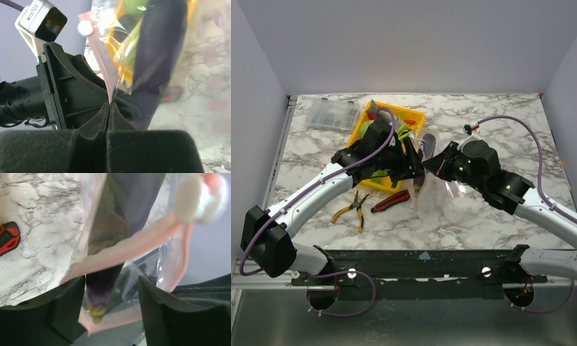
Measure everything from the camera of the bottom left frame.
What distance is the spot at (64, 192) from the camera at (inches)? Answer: 11.1 in
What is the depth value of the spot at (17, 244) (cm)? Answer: 23.6 cm
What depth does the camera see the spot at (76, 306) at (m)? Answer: 0.118 m
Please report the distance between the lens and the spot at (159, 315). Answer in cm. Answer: 7.4 cm
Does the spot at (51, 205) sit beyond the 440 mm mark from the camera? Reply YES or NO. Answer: NO
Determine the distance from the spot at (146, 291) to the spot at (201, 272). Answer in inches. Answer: 27.6 in
